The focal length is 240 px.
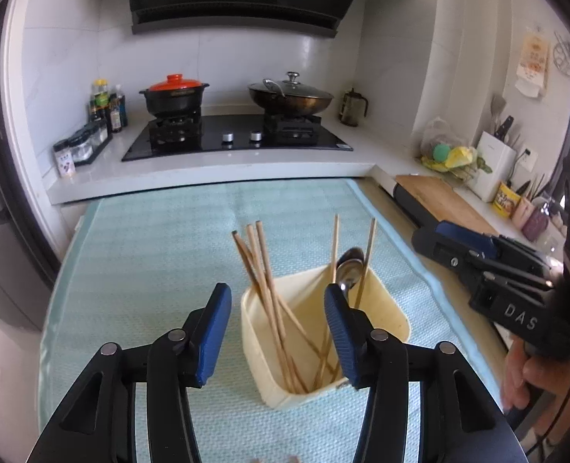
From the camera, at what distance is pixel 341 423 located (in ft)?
0.760

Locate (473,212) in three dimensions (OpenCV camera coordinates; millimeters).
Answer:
(563, -56, 547)

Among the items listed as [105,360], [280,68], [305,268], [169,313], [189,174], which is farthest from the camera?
[280,68]

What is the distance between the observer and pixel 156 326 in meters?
0.304

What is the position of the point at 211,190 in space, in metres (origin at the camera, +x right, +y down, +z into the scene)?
(-0.187, -0.104, 0.580)

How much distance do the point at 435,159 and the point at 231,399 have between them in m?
0.948

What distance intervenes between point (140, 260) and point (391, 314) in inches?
16.68

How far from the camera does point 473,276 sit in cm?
10.1

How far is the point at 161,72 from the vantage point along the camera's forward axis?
30.26 inches

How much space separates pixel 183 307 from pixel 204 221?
0.213m

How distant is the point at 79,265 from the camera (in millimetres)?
346

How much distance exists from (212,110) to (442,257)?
110.0 cm

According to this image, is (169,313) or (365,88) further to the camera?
(365,88)

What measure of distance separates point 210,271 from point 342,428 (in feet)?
1.083

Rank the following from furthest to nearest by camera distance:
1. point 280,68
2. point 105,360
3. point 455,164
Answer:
1. point 280,68
2. point 455,164
3. point 105,360

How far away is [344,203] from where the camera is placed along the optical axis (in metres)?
0.620

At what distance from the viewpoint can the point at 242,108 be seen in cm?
100.0

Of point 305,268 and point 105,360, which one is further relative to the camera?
point 305,268

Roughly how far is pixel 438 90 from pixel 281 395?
3.448ft

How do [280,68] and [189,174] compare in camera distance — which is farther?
[280,68]

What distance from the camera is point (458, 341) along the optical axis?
1.080 ft

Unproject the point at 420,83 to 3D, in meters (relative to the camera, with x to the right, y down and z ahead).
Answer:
(0.518, -0.555, 0.667)

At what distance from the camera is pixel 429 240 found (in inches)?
5.40
